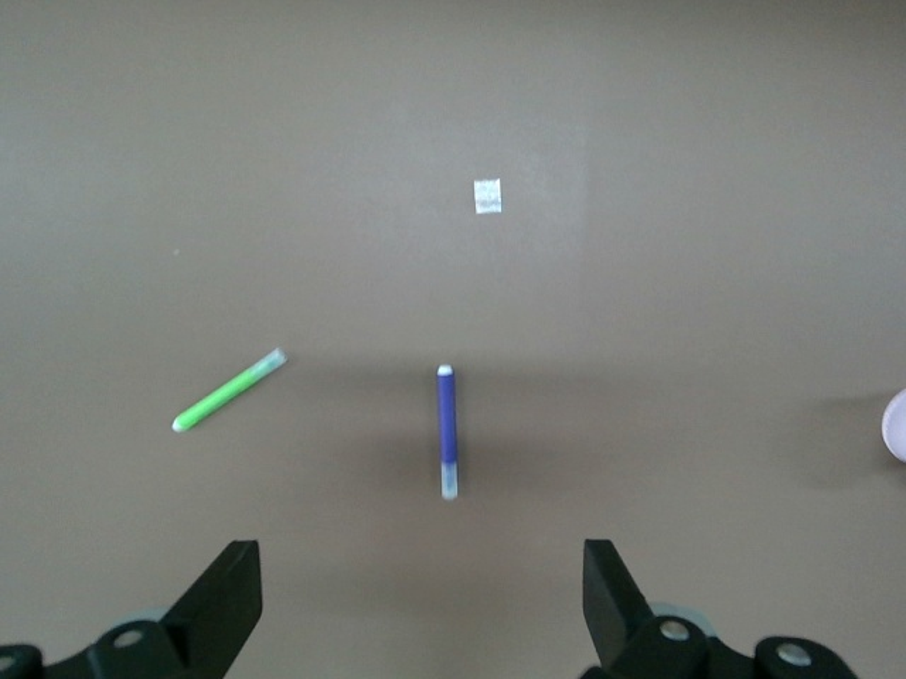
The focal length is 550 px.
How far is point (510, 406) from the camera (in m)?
0.538
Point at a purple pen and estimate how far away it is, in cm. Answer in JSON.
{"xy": [445, 374], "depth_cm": 52.5}
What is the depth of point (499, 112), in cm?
49.6
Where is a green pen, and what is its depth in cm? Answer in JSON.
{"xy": [275, 360], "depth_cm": 53.6}
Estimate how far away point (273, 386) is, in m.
0.543
